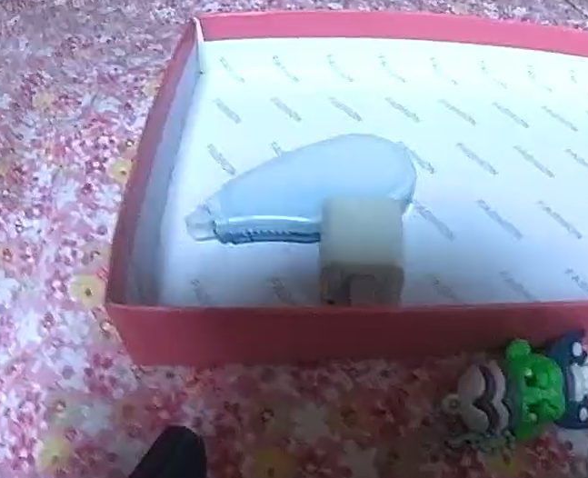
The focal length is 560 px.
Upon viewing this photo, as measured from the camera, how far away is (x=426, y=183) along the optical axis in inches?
8.52

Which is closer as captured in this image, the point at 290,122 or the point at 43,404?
the point at 43,404

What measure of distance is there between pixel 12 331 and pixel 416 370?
0.14 meters

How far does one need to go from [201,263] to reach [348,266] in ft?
0.19

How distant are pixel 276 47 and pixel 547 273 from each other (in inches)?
6.70

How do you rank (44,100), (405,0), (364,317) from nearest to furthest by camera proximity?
(364,317) < (44,100) < (405,0)

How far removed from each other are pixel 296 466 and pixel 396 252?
0.07 metres

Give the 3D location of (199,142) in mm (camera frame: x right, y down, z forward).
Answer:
(-42, -42, 237)

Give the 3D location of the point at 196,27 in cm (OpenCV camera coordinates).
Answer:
(-5.1, -10.3, 25.9)

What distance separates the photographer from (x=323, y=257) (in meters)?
0.16

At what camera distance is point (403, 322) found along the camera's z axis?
148 millimetres

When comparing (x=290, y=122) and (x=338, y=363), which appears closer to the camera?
(x=338, y=363)

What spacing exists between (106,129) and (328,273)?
14.1 cm

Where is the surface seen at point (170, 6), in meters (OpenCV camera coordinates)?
(-0.100, -0.177, 0.396)

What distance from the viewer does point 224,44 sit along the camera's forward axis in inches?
10.49

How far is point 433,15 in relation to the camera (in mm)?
259

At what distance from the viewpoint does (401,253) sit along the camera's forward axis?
0.534 ft

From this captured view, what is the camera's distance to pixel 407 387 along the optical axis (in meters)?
0.16

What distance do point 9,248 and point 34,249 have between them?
0.043ft

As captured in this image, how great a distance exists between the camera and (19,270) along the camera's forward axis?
7.85 inches

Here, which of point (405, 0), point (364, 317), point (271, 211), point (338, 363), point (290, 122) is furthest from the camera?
point (405, 0)

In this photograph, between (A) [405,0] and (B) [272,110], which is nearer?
(B) [272,110]

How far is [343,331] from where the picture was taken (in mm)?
151
